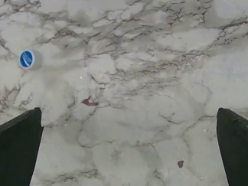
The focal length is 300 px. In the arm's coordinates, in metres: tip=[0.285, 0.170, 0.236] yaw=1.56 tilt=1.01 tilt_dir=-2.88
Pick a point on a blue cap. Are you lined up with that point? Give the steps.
Blue cap: at (27, 59)
Spot straight below the gripper: (209, 108)
Gap right in the picture: about -0.259 m
Gap up in the picture: about 0.074 m
Picture right, in the arm's axes = (cos(yaw), sin(yaw)) = (cos(1.56), sin(1.56)) = (0.011, 1.000)
Picture up, in the arm's axes = (-sin(yaw), cos(yaw)) = (-1.000, 0.011)
Move = gap right * picture right + gap up * picture up = -0.259 * (0.011, 1.000) + 0.074 * (-1.000, 0.011) = (-0.077, -0.258) m
New position = tip + move = (0.285, 0.170) + (-0.077, -0.258) = (0.208, -0.088) m
Length of the move = sqrt((-0.077)^2 + (-0.258)^2) = 0.269 m
Lined up (within 0.02 m)? 0.269 >= 0.02, so no
